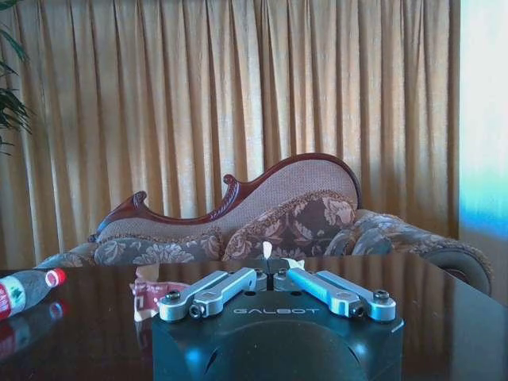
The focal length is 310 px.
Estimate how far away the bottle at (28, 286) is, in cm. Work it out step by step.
Real span: about 6.2 cm
Edges: (22, 272), (35, 304)
Apparent span = sqrt((35 - 22)^2 + (304 - 272)^2) = 35 px
Distance from the camera = focal length * real span / apparent span = 310 * 6.2 / 35 = 54.9 cm
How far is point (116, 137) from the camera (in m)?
2.43
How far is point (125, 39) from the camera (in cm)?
235.5
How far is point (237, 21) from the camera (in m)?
2.34
